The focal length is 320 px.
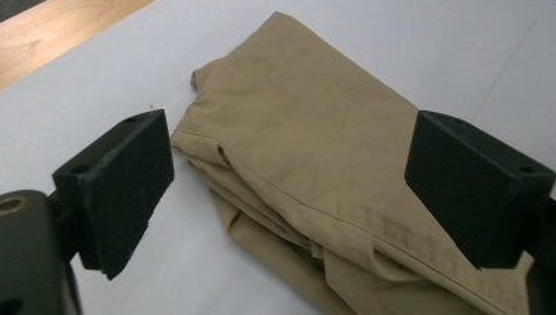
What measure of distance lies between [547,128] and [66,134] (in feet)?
1.287

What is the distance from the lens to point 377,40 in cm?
31.1

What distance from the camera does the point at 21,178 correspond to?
21.0 cm

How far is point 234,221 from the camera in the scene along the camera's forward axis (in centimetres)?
20.2

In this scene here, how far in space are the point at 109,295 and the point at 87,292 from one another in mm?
13

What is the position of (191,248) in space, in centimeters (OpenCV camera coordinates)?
(-5.5, 5.8, 20.2)

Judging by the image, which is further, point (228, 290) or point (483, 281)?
point (228, 290)

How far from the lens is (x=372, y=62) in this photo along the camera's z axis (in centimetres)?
29.6

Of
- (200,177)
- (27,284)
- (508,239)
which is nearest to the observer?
(27,284)

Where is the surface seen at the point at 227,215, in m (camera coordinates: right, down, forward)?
(-0.033, 0.037, 0.203)

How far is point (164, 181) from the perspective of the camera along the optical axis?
100 mm

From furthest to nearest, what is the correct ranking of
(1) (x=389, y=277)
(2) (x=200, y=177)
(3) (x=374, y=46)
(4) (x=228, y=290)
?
1. (3) (x=374, y=46)
2. (2) (x=200, y=177)
3. (4) (x=228, y=290)
4. (1) (x=389, y=277)

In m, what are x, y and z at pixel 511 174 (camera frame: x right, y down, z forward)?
(0.050, 0.004, 0.070)

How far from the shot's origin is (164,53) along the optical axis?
277mm

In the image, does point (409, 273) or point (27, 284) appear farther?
point (409, 273)

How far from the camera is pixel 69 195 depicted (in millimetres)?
66

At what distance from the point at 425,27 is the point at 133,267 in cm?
34.0

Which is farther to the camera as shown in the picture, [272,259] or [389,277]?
[272,259]

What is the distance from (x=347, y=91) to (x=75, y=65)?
8.81 inches

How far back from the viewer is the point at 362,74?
0.749 ft

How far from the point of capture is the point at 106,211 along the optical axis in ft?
0.236

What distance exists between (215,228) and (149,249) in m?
0.043

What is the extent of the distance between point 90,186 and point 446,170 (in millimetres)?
89
